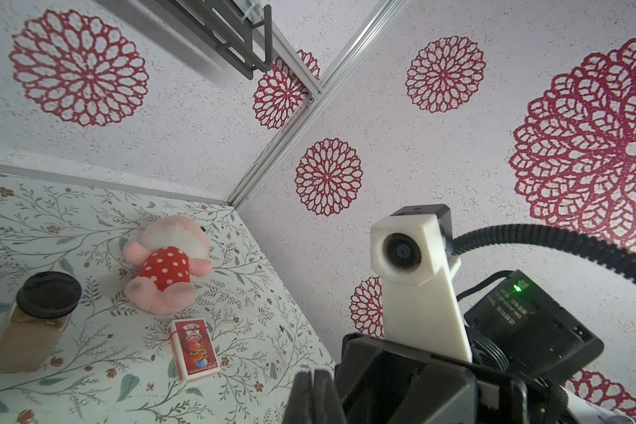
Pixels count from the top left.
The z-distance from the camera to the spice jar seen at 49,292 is 247 mm.
